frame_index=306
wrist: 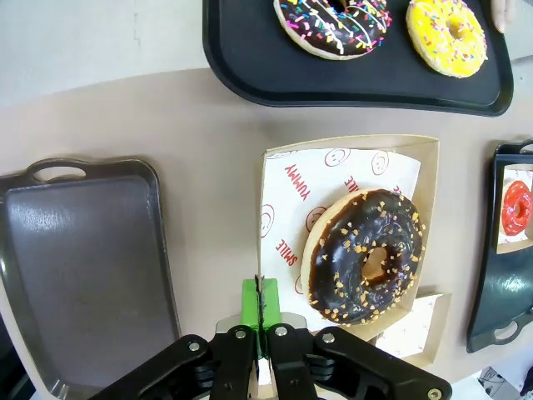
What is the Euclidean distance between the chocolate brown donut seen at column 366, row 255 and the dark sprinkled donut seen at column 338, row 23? 16.8 centimetres
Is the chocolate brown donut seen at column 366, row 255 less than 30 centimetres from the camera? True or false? true
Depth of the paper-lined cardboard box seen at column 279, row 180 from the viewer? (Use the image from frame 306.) 14.5 centimetres
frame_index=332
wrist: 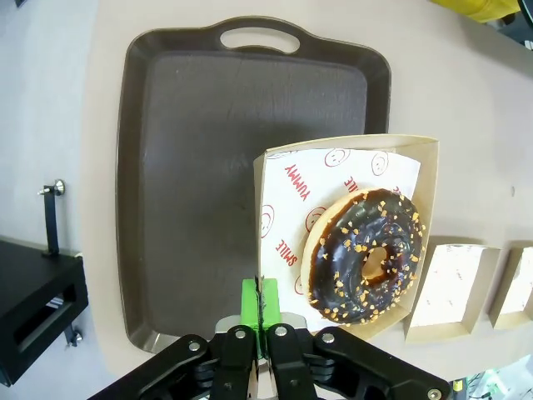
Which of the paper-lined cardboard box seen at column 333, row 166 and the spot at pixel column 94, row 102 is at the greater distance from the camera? the spot at pixel column 94, row 102
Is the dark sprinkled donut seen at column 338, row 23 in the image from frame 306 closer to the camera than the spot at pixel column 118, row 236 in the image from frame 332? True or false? true
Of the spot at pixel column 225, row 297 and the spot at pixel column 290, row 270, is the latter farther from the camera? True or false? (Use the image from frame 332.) false
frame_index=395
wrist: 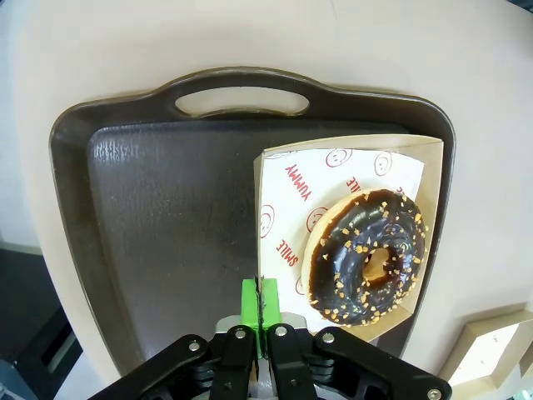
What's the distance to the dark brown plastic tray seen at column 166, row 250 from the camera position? 23.5 centimetres
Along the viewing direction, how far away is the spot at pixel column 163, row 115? 19.2 centimetres
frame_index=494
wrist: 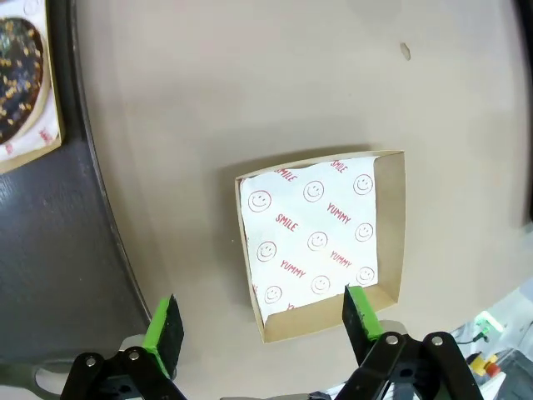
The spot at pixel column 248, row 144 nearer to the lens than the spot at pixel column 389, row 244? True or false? true
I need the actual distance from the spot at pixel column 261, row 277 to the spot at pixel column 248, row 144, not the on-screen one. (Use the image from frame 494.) 11.0 centimetres
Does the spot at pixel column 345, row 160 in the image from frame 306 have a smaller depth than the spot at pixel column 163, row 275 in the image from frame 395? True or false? true
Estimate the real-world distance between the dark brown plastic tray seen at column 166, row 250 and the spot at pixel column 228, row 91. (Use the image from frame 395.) 13.3 centimetres
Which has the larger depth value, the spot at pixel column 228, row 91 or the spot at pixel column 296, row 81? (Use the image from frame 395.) the spot at pixel column 228, row 91
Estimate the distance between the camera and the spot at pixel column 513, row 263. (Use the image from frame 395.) 23.8 centimetres
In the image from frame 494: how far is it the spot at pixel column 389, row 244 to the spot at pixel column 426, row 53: 18.0 centimetres
